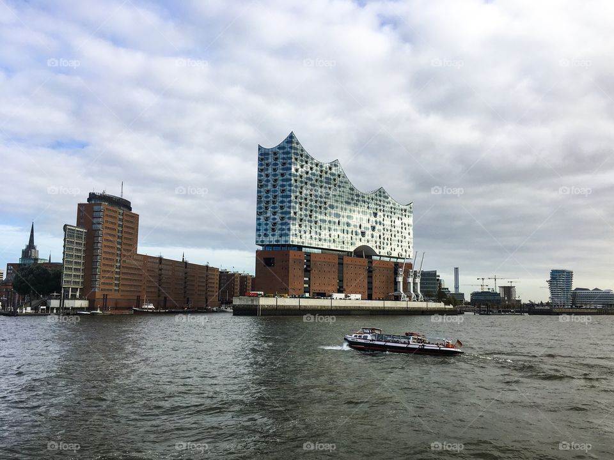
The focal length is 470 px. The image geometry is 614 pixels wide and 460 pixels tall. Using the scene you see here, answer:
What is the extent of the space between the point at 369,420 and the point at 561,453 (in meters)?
9.43

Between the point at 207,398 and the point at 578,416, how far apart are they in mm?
22858

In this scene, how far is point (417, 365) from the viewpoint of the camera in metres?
46.6

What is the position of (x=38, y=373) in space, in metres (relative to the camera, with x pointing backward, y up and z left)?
(-38.62, -11.89, 22.28)

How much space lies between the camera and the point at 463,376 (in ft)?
132

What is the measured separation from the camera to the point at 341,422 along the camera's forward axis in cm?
2547

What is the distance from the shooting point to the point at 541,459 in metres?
20.6

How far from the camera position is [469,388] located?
1384 inches

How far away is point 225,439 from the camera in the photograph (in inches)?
891

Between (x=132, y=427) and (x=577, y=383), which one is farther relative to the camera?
(x=577, y=383)

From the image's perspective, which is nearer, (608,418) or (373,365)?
(608,418)

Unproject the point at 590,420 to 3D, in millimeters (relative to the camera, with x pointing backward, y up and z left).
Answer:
(-27062, -11044, -16464)

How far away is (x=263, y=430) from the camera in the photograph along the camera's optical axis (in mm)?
24078

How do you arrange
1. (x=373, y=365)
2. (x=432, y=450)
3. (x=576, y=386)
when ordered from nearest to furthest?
(x=432, y=450), (x=576, y=386), (x=373, y=365)

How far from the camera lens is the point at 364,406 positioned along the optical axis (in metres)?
29.2

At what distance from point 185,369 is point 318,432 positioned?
21.3 metres

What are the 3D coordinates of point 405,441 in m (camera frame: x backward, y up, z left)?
(-22.80, -10.37, -4.80)

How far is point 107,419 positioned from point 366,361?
28.7 m

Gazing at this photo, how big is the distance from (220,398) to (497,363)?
30792 mm

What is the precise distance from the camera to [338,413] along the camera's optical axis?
89.6ft

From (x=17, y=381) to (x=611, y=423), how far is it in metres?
40.4

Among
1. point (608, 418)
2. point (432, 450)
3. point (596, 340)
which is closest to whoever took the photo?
point (432, 450)

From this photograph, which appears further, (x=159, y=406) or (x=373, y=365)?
(x=373, y=365)
